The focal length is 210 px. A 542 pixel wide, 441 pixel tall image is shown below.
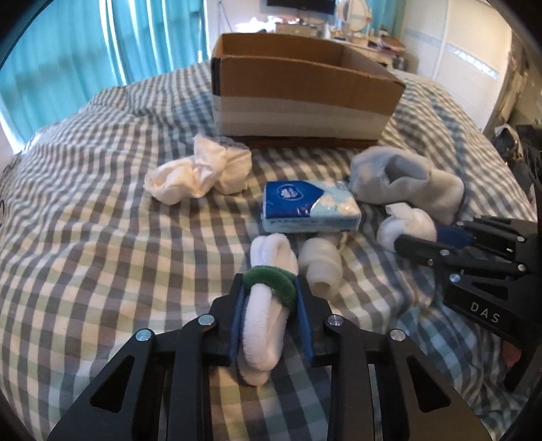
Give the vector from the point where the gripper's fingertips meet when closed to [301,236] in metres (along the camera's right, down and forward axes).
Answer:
(0.025, -0.028, 0.030)

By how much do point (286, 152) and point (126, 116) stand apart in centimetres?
26.7

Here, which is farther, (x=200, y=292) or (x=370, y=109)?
(x=370, y=109)

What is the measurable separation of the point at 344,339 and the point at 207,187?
0.145 m

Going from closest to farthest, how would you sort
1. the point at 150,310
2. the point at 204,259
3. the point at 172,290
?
the point at 150,310
the point at 172,290
the point at 204,259

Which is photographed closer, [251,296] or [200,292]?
[251,296]

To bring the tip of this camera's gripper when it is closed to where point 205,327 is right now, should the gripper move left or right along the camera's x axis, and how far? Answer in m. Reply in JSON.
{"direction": "left", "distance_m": 0.024}

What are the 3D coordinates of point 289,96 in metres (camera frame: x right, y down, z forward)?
(0.019, -0.125, 0.169)

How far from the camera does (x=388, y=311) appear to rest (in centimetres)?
11.6

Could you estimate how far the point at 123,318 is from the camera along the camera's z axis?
0.083 m

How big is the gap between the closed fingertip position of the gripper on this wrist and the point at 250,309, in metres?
0.040

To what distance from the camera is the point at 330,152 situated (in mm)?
230

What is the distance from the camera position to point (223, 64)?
13.3 centimetres

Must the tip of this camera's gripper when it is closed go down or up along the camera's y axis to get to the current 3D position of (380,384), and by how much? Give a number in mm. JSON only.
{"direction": "down", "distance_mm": 22}

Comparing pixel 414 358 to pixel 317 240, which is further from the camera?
pixel 317 240

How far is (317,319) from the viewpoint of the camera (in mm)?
80

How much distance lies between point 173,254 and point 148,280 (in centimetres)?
2.7

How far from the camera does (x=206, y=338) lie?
0.070 metres

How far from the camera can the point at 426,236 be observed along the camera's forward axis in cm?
13.4

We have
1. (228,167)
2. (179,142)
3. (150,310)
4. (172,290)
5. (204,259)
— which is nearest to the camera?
(150,310)

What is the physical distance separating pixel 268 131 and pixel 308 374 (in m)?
0.213

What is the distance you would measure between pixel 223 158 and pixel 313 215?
0.293 feet

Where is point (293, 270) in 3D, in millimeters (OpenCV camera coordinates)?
(16, 26, 131)

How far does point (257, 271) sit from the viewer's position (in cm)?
10.7

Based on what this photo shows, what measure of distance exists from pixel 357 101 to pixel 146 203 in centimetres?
22.8

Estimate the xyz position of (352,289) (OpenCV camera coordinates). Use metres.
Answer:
(0.058, 0.042, 0.133)

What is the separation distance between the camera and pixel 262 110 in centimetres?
18.0
